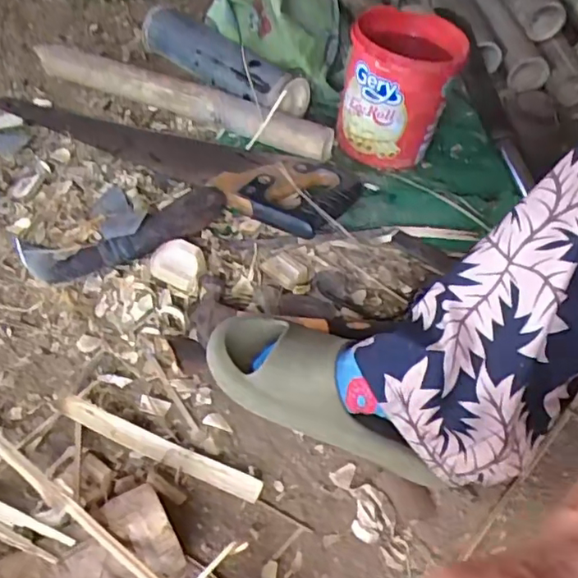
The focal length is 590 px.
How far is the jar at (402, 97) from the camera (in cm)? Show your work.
Edge pixels: (413, 11), (389, 170)
Actual size: about 21.0 cm
Apparent size = sqrt((413 - 389)^2 + (170 - 11)^2) = 161 px
Distance from the camera = focal length * actual size / apparent size = 590 * 21.0 / 161 = 77.0 cm
